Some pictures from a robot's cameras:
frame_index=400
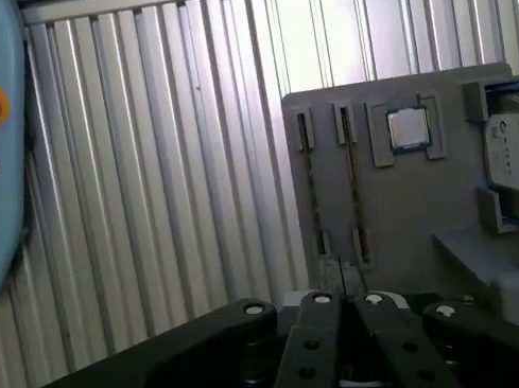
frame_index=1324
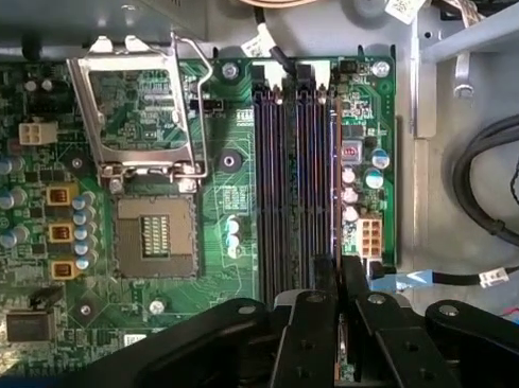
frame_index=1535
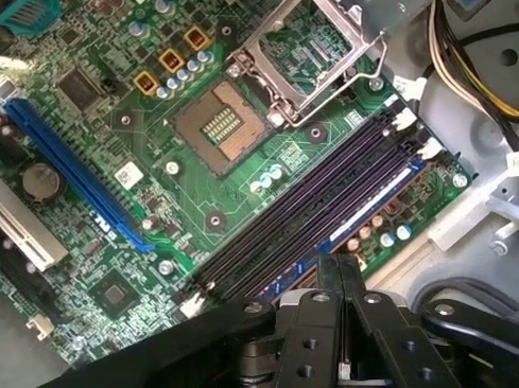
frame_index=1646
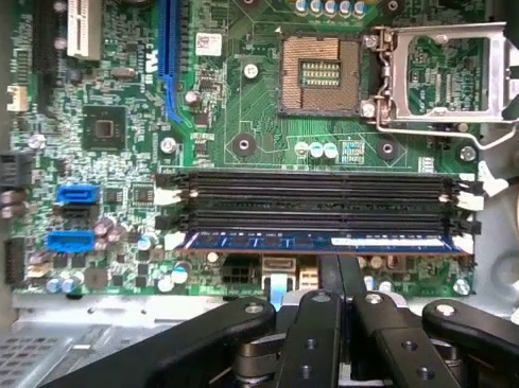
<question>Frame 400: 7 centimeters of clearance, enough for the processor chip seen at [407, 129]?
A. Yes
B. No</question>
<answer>A</answer>
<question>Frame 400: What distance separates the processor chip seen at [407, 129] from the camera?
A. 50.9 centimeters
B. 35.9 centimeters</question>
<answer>B</answer>
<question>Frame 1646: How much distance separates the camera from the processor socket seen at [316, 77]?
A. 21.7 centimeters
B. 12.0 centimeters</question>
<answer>A</answer>
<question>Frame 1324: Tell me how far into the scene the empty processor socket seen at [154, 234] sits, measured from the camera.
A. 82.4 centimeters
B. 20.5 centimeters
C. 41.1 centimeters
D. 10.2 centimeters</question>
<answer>B</answer>
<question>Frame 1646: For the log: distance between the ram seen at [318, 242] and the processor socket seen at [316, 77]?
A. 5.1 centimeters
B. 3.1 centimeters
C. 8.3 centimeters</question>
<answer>C</answer>
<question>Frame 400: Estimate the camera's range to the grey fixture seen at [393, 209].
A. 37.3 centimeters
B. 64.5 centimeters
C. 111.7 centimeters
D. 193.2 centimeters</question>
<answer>A</answer>
